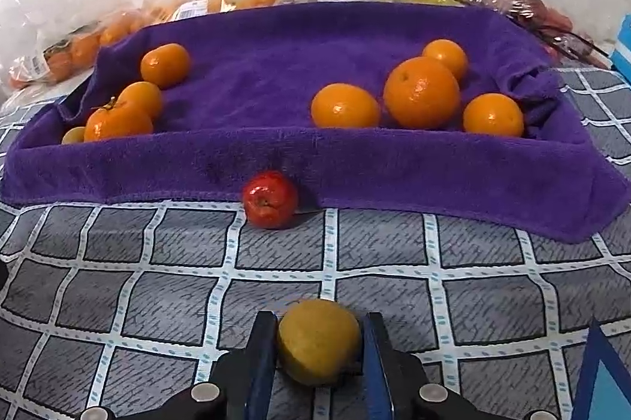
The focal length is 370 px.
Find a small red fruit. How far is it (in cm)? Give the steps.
Position in the image: (270, 198)
Edges: (270, 170), (270, 228)
Apparent span = 228 - 170 = 58 px
Physical span ≈ 2.4 cm
Distance = focal length × physical span / apparent span = 370 × 2.4 / 58 = 15.3 cm
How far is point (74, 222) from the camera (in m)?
0.172
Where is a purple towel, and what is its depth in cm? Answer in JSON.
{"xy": [540, 193], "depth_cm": 13.8}
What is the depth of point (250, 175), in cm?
16.1
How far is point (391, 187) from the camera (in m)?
0.153
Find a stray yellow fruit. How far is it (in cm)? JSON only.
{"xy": [317, 339], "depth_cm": 10.5}
